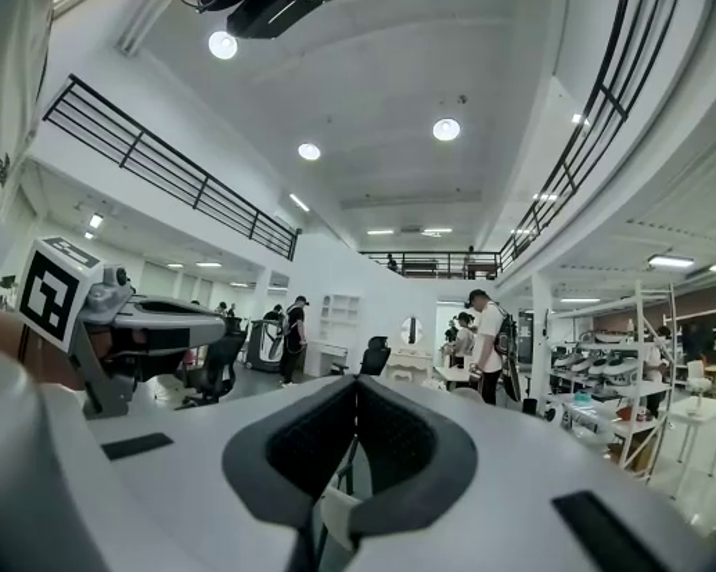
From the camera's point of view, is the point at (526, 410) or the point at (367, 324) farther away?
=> the point at (367, 324)
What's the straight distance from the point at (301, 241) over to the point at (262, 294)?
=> 1.95 m
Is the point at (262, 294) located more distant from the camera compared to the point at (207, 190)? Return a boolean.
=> true
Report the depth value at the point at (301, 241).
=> 5.99 m
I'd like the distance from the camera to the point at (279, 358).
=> 4.22 m
